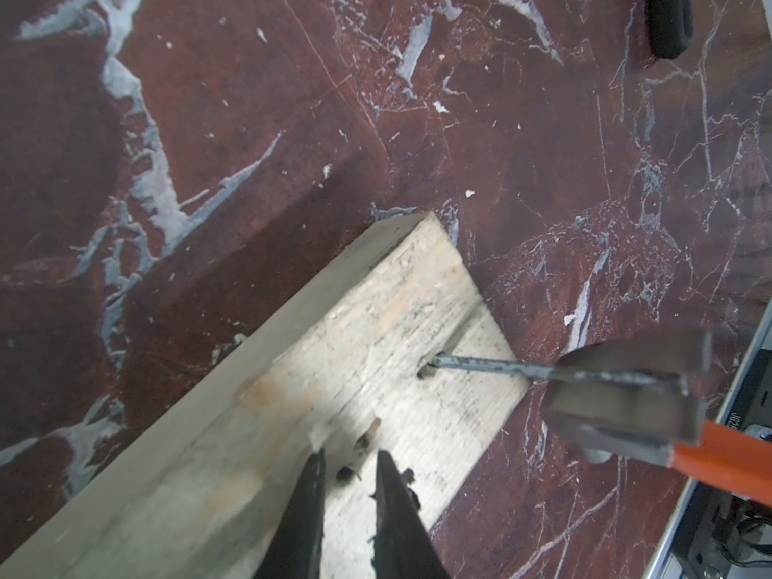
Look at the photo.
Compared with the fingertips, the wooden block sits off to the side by 41 millimeters left.
